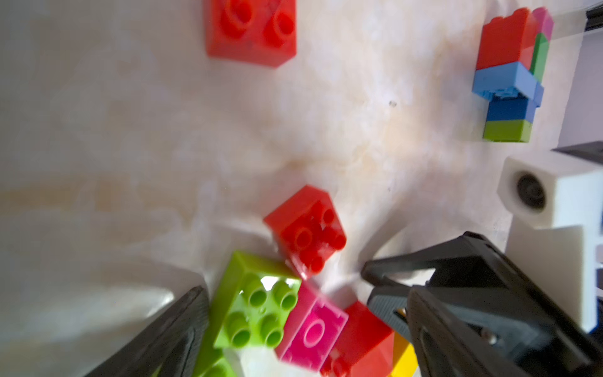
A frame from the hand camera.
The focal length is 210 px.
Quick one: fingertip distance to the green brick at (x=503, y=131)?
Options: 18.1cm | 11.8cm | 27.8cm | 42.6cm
27.8cm
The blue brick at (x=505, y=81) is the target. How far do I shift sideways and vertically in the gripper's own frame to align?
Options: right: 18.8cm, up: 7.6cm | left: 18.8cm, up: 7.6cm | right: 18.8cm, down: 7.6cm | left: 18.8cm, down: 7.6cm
right: 18.8cm, up: 7.6cm
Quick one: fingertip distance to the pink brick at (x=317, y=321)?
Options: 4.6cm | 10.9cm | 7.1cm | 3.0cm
3.0cm
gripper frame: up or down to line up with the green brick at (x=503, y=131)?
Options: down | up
up
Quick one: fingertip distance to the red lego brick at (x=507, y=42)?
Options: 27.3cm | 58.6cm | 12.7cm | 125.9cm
27.3cm
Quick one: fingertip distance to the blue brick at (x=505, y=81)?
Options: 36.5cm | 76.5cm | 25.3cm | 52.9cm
25.3cm
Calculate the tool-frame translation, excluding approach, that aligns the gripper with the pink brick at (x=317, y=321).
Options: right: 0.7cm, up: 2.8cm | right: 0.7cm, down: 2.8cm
right: 0.7cm, down: 2.8cm
